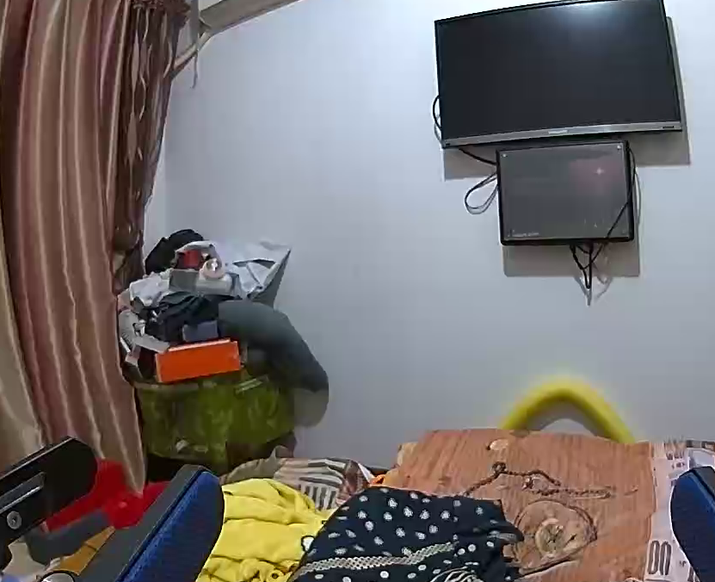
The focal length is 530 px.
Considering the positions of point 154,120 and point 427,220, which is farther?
point 154,120

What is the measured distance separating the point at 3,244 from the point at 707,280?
2227mm

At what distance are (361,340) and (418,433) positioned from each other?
37.6 cm

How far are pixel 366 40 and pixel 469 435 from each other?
4.699 feet

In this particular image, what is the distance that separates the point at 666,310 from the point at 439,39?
3.556 feet

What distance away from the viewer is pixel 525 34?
4.609ft

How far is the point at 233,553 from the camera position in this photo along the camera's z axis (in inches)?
25.36

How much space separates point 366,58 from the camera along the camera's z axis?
174.7 cm

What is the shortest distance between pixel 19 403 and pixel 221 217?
108.1 cm

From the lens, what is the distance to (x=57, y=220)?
66.87 inches

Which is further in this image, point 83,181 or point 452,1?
point 83,181

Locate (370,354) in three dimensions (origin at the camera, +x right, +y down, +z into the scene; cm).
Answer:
(4.3, 21.8, 182.8)

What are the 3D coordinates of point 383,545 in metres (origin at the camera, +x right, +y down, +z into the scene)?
(0.020, 0.254, 0.491)

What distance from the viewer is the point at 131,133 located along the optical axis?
202.3 centimetres

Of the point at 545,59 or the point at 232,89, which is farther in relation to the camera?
the point at 232,89

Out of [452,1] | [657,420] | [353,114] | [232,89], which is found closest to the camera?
[657,420]

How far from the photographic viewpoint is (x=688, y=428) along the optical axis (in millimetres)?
1309

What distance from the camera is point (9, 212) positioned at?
1572 millimetres

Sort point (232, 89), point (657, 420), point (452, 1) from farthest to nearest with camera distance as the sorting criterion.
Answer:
point (232, 89)
point (452, 1)
point (657, 420)

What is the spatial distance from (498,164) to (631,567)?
1192mm

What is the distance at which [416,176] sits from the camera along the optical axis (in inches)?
66.57

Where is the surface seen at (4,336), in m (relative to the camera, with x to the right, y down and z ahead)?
(-1.191, 0.125, 1.487)

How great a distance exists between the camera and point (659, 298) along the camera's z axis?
1336 millimetres
